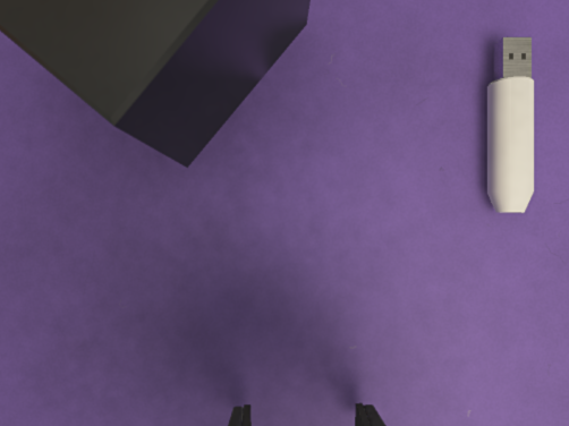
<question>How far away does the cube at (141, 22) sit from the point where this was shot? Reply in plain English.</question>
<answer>In camera coordinates, the cube at (141, 22) has a depth of 67 mm.</answer>
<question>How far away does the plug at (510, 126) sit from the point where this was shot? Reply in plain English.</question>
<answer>In camera coordinates, the plug at (510, 126) has a depth of 117 mm.</answer>
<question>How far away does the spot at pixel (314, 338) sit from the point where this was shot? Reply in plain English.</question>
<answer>In camera coordinates, the spot at pixel (314, 338) has a depth of 125 mm.</answer>
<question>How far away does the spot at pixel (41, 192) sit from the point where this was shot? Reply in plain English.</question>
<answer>In camera coordinates, the spot at pixel (41, 192) has a depth of 124 mm.</answer>
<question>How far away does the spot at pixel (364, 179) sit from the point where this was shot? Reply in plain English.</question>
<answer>In camera coordinates, the spot at pixel (364, 179) has a depth of 126 mm.</answer>
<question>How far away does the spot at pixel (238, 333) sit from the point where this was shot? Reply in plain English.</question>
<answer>In camera coordinates, the spot at pixel (238, 333) has a depth of 124 mm.</answer>
